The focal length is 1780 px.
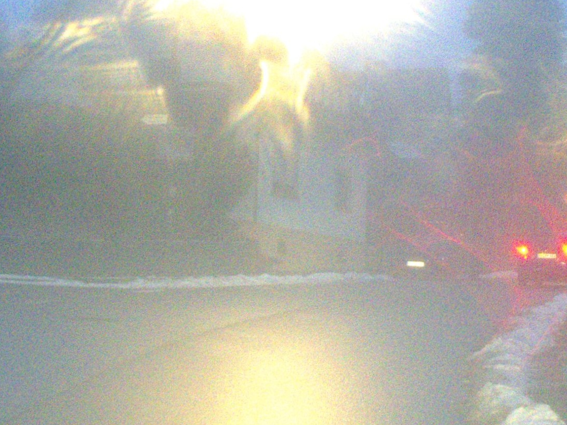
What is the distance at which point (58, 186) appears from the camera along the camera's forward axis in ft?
123

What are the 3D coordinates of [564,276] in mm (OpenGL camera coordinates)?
(7390, -1663, -47172)

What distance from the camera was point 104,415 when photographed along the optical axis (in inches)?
541

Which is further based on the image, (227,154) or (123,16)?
(123,16)

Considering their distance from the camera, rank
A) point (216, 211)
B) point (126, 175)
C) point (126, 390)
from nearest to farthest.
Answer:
1. point (126, 390)
2. point (126, 175)
3. point (216, 211)

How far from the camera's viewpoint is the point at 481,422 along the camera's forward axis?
13716 mm

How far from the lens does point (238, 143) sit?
45610mm

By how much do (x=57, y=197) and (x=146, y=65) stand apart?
577 inches

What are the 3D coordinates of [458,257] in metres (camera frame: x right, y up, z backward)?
(5.22, -1.34, -53.30)

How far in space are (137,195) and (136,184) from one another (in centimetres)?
26

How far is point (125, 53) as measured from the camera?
172ft

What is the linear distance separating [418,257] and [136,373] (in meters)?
36.5

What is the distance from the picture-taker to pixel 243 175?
45182 millimetres

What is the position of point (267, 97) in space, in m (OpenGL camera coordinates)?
(-0.47, 3.27, -50.85)

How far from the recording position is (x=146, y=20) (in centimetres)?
5230

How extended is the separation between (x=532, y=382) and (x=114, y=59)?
37438mm

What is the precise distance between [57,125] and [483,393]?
21944 millimetres

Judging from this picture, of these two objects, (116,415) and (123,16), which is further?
(123,16)

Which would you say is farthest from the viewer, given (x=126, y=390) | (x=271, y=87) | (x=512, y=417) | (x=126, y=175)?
(x=271, y=87)

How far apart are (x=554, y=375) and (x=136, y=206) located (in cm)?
2262

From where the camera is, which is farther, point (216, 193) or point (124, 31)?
point (124, 31)

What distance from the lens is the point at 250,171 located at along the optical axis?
148ft

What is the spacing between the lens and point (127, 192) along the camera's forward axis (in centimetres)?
3920
